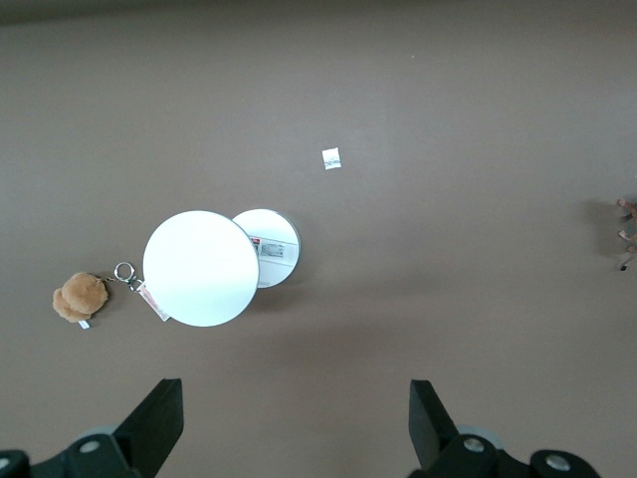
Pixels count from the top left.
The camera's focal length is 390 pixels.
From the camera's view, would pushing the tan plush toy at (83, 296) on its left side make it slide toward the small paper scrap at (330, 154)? Yes
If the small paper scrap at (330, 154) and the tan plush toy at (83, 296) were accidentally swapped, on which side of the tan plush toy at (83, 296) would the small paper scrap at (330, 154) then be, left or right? Left
